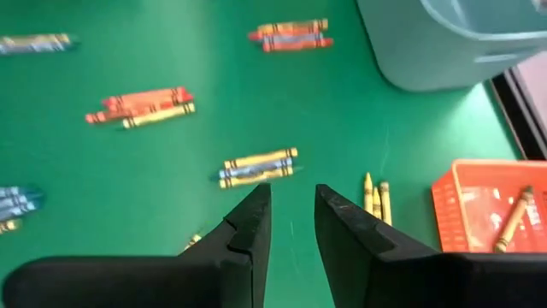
> Is the point at (373, 33) located more distant from the camera compared to the point at (160, 160)? Answer yes or no.
Yes.
> Based on this photo, what's the distance between the point at (241, 179) and the point at (220, 79)?
Roughly 5.0 in.
> What's the depth to the point at (241, 179)?
Roughly 11.4 in.
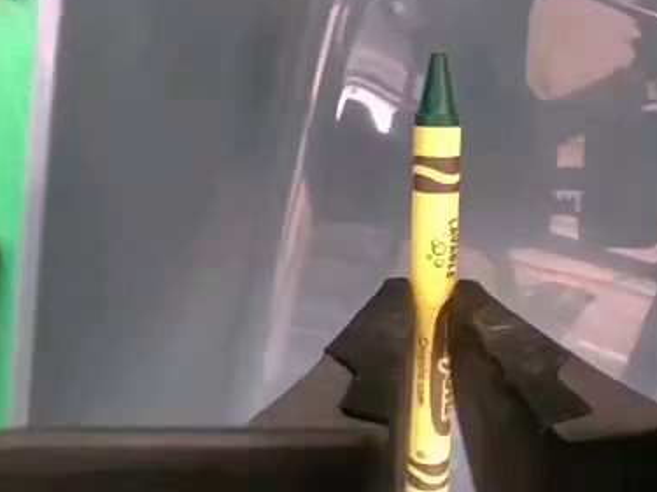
> Is the point at (41, 158) located more distant from the camera compared to the point at (421, 389)? Answer yes or no.
No.
> Based on this photo, what's the distance between the point at (41, 158) and the point at (174, 384)?
Roughly 2.8 in.
> What's the depth to the point at (353, 6)?
Roughly 5.1 in.
